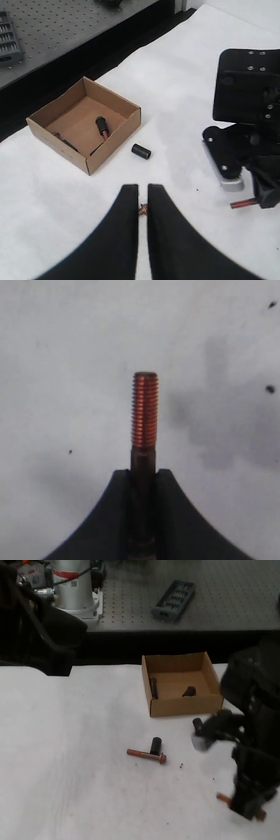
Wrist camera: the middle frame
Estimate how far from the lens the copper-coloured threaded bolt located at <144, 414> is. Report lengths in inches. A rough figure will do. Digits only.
4
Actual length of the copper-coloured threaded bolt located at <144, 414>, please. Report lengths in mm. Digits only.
26
